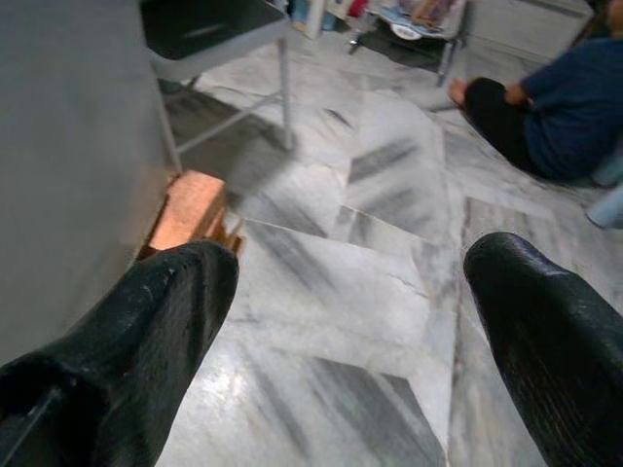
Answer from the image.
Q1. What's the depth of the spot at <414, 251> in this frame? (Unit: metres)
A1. Looks like 1.036 metres.

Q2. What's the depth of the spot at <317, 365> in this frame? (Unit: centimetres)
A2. The depth is 80.7 centimetres.

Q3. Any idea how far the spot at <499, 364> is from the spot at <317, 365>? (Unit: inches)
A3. The distance is about 29.8 inches.

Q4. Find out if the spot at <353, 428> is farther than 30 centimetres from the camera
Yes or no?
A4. yes

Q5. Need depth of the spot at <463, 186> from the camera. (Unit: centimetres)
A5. Around 124.9 centimetres.

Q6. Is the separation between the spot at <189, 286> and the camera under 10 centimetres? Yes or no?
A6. yes

